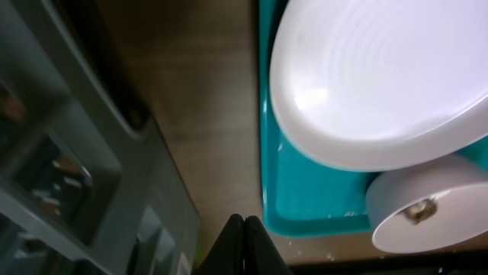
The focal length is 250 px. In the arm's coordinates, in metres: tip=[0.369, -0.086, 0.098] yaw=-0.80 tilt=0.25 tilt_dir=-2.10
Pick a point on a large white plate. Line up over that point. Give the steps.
Large white plate: pixel (378, 72)
Going straight down, the gripper lands at: (234, 92)
Offset right in the picture ≈ 0.097 m
Offset up in the picture ≈ 0.015 m
Picture right, in the arm's axes = (cos(yaw), sin(yaw)) = (cos(-0.80), sin(-0.80)) = (0.697, -0.717)
Picture up, in the arm's axes = (-sin(yaw), cos(yaw)) = (0.717, 0.697)
Move = offset right · picture right + offset up · picture up = 0.097 · (0.697, -0.717) + 0.015 · (0.717, 0.697) = (0.078, -0.059) m
Goal = tip + move = (0.369, -0.086) + (0.078, -0.059) = (0.447, -0.145) m
Distance to move = √(0.078² + (-0.059)²) = 0.098 m
Lined up already (within 0.02 m)? 0.098 ≥ 0.02, so no
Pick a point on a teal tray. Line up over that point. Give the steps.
Teal tray: pixel (314, 206)
Going straight down, the gripper lands at: (234, 92)
Offset right in the picture ≈ 0.088 m
Offset up in the picture ≈ -0.151 m
Picture right, in the arm's axes = (cos(yaw), sin(yaw)) = (cos(-0.80), sin(-0.80)) = (0.697, -0.717)
Picture up, in the arm's axes = (-sin(yaw), cos(yaw)) = (0.717, 0.697)
Move = offset right · picture right + offset up · picture up = 0.088 · (0.697, -0.717) + (-0.151) · (0.717, 0.697) = (-0.047, -0.168) m
Goal = tip + move = (0.369, -0.086) + (-0.047, -0.168) = (0.322, -0.254) m
Distance to move = √((-0.047)² + (-0.168)²) = 0.174 m
Lined up already (within 0.02 m)? 0.174 ≥ 0.02, so no
